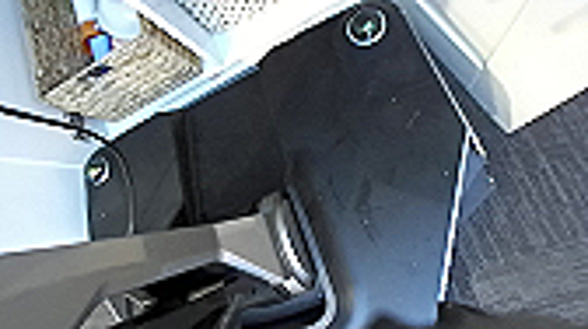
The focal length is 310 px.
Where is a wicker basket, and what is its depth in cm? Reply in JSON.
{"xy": [99, 89], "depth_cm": 67.1}
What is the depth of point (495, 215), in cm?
59.6
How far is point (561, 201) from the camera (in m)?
0.56
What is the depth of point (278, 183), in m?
0.47
